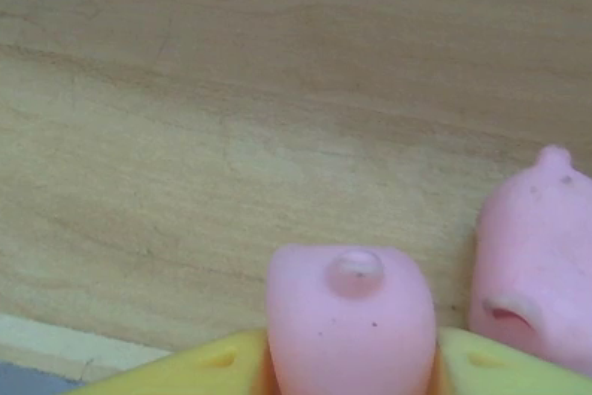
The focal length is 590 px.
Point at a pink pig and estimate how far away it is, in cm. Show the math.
Pixel: (352, 327)
Opposite edges: (276, 375), (430, 375)
Size in the image = 430 − 276 = 154 px
Physical size ≈ 2.2 cm
Distance = focal length × physical size / size in the image = 590 × 2.2 / 154 = 8.4 cm
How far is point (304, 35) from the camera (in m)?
0.16
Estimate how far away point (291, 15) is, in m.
0.16
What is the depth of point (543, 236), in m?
0.11
